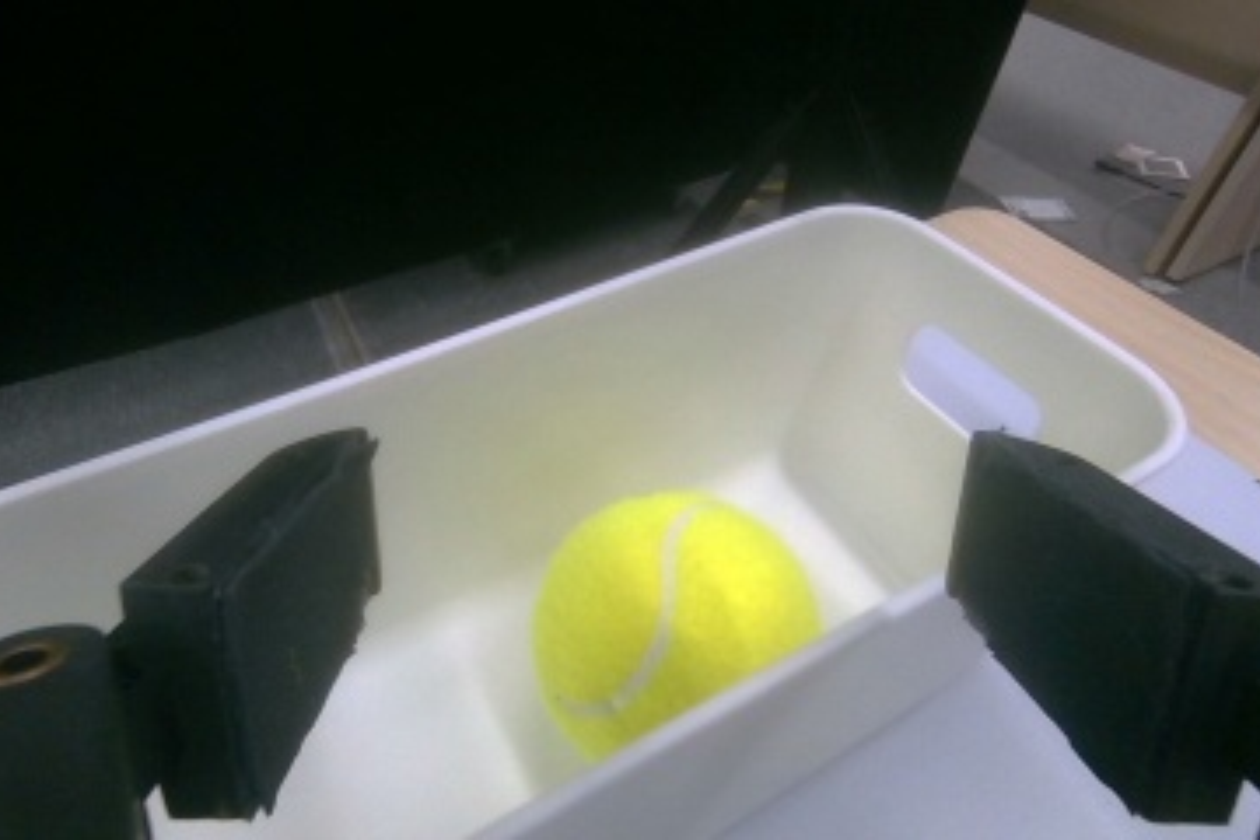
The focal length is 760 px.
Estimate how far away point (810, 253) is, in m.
0.202
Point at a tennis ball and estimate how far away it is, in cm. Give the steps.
Position in the image: (673, 600)
Endpoints: (537, 669), (776, 536)
Apparent span = √((776 - 537)² + (669 - 536)²) = 274 px
Physical span ≈ 6.2 cm
Distance from the camera = focal length × physical span / apparent span = 760 × 6.2 / 274 = 17.2 cm
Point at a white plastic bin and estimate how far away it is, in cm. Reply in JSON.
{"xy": [775, 372], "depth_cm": 22.7}
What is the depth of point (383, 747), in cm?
19.7
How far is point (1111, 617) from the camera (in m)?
0.069
